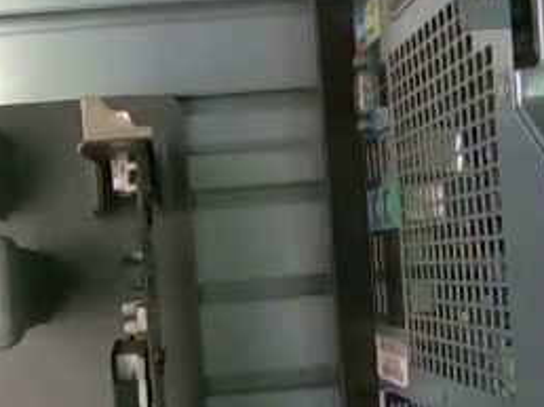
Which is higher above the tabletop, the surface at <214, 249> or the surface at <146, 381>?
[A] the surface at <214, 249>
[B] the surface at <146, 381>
B
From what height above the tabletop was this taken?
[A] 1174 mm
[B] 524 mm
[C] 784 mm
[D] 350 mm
D
